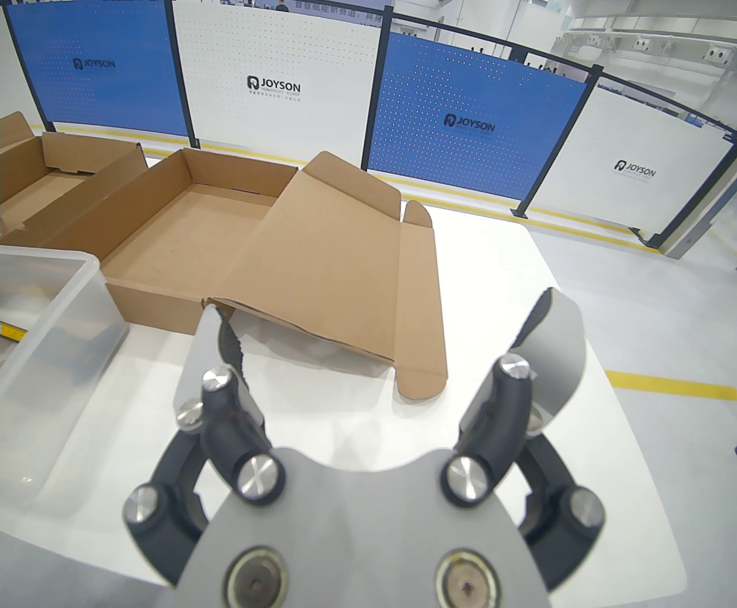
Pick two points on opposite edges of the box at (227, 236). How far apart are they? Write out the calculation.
True size ≈ 48.4 cm
Endpoints: (99, 202), (439, 294)
Size in the image = sqrt((439 - 99)^2 + (294 - 202)^2) = 352 px
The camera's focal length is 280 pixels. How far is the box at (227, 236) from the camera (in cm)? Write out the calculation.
Distance = focal length * true size / size in the image = 280 * 48.4 / 352 = 38.5 cm
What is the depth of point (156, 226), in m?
0.41
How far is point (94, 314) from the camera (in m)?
0.24
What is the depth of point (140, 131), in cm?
224.0
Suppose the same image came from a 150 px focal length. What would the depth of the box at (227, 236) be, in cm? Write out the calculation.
Distance = focal length * true size / size in the image = 150 * 48.4 / 352 = 20.6 cm
